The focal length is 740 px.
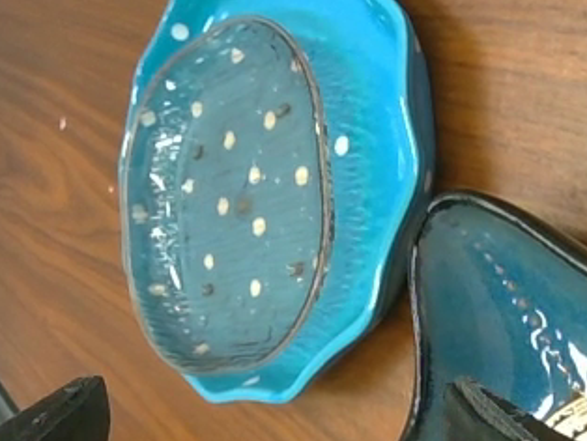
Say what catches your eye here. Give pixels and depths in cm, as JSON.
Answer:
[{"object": "teal plate", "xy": [264, 187], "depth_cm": 31.6}, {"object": "dark blue star plate", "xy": [563, 406], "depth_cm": 20.6}]

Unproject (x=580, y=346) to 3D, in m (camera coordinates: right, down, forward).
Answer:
(0.080, 0.035, 0.202)

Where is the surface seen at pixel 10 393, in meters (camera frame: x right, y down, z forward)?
(-0.222, 0.135, 0.559)

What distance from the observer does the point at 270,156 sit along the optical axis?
31.4cm

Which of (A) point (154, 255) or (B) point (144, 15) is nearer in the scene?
(A) point (154, 255)

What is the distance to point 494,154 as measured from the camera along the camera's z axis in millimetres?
244

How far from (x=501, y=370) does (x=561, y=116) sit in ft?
0.259

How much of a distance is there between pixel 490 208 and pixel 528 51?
0.216ft

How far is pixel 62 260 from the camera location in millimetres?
495

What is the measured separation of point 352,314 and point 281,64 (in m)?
0.110

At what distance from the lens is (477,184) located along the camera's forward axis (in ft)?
0.815

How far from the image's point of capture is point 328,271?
0.889 ft

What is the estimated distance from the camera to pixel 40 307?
52.1 cm

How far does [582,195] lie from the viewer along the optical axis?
0.220 m

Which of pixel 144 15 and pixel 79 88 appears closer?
pixel 144 15

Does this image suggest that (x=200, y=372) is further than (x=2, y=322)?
No

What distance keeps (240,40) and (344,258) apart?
0.112 metres

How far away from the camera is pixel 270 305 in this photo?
0.304 m
